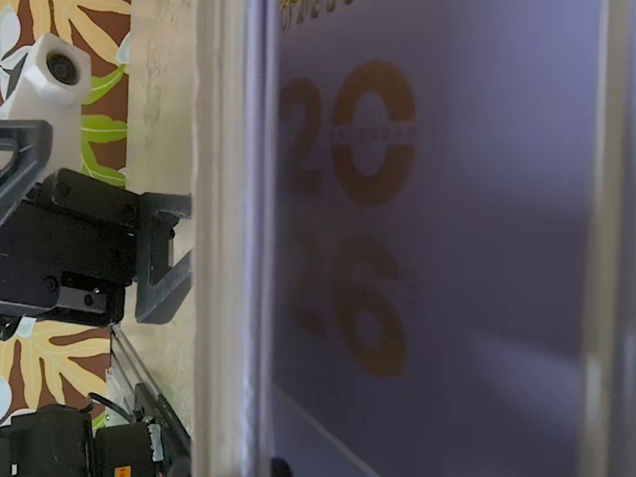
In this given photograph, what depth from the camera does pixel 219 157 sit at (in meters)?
0.068

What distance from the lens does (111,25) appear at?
724 millimetres

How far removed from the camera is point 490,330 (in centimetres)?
11.7

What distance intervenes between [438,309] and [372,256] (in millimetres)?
25

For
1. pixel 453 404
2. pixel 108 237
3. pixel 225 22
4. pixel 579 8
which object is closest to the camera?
pixel 225 22

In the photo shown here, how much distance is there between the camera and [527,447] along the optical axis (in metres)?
0.113

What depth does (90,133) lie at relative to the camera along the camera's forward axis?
28.55 inches

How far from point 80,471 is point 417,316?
440 millimetres

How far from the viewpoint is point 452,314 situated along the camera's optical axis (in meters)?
0.124

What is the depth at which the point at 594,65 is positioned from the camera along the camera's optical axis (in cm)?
9.4

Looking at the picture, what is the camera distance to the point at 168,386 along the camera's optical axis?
1.714 ft

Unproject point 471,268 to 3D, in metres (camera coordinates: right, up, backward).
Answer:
(0.032, -0.005, -0.119)

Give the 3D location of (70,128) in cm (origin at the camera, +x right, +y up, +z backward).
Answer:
(-14.1, 5.8, -26.7)

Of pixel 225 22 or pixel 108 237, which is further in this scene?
pixel 108 237

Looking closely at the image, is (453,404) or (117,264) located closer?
(453,404)

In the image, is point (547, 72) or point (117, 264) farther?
point (117, 264)

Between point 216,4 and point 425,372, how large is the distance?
9.7 cm

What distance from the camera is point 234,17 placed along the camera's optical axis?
6.6 cm

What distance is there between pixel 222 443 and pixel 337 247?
9.0cm

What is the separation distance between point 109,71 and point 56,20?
0.329ft

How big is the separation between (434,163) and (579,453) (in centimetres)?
5.9

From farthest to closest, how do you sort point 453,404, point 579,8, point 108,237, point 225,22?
point 108,237
point 453,404
point 579,8
point 225,22

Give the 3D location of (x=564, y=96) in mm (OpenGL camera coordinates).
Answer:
(43, 24, -98)
